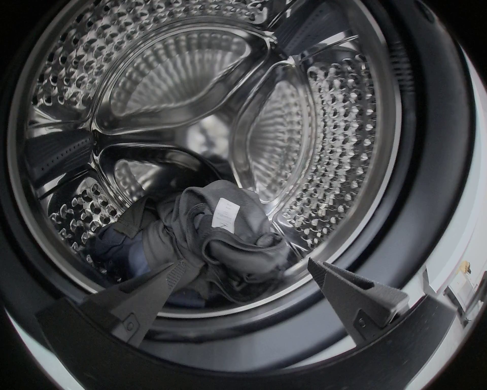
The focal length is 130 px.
width of the white tag? 0.021 m
